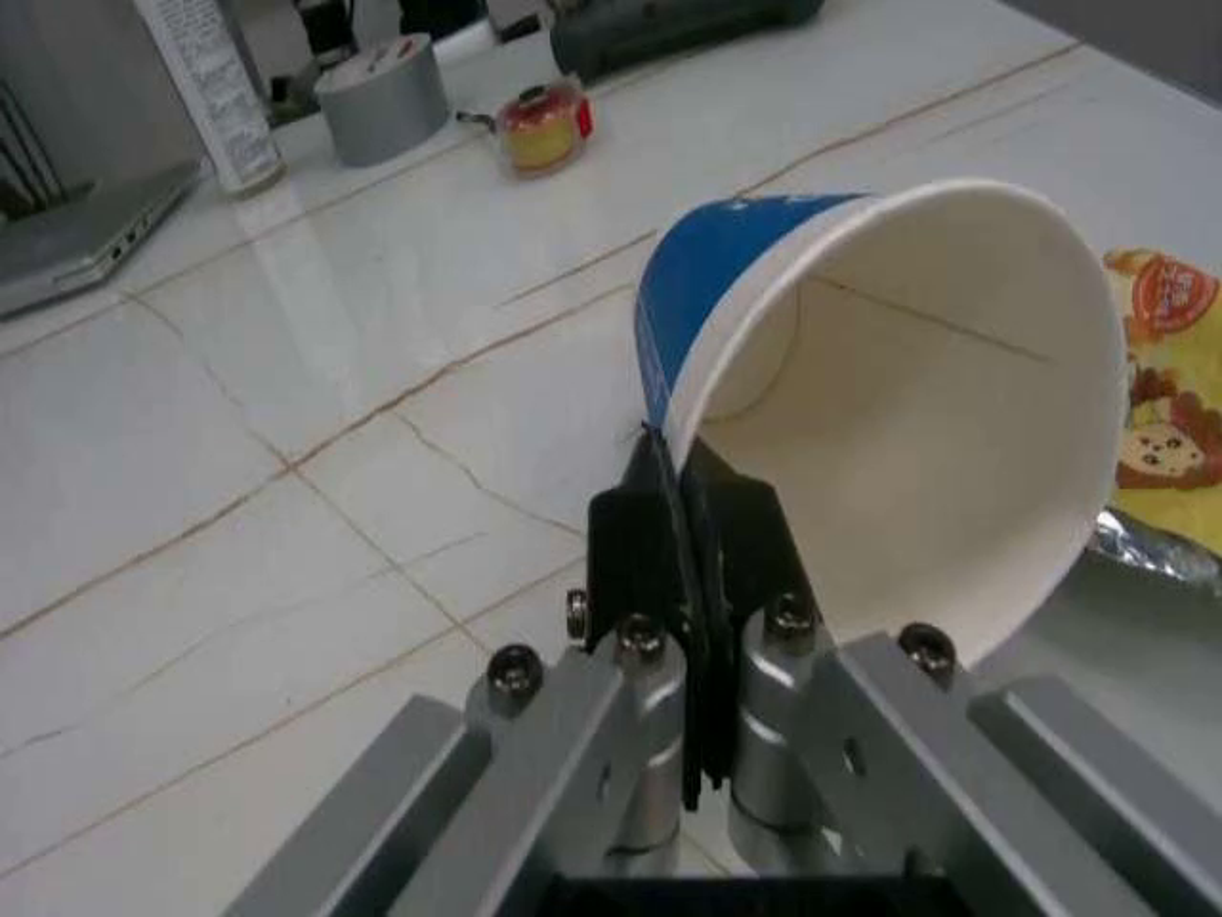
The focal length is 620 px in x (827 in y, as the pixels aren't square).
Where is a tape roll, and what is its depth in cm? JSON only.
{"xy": [380, 96], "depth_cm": 50.3}
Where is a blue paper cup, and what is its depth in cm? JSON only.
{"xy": [869, 404], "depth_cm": 17.8}
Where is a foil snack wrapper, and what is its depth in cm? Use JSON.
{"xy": [1161, 459], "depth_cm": 14.6}
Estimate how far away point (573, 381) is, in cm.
26.9
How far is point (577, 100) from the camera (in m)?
0.406
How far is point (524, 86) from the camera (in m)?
0.549
